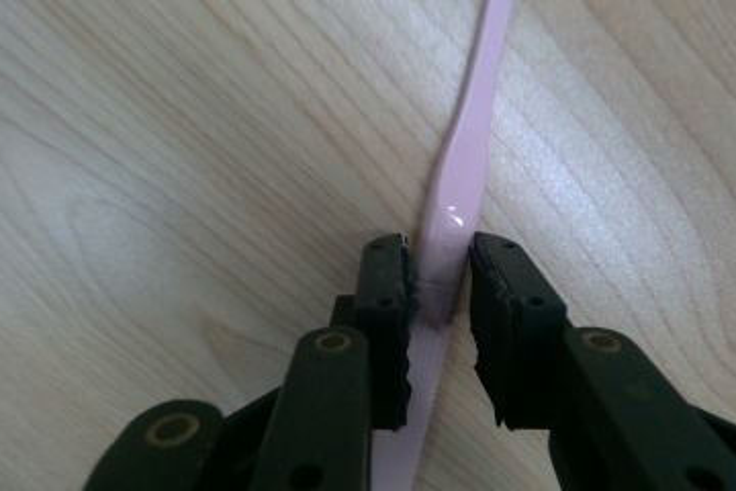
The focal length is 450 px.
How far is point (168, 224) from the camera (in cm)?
11.0
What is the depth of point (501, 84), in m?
0.10
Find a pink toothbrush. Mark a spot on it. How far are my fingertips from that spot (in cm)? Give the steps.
Where the fingertips would meet: pixel (435, 271), depth ≈ 11.2 cm
Pink toothbrush: pixel (450, 221), depth ≈ 9.7 cm
Forward = object depth - fingertip depth = 9.7 - 11.2 = -1.5 cm
Right of the fingertips ≈ 0.2 cm
Down from the fingertips ≈ -1.2 cm
Distance = sqrt(forward^2 + right^2 + down^2) = sqrt((-1.5)^2 + 0.2^2 + (-1.2)^2) = 1.9 cm
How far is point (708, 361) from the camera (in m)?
0.12
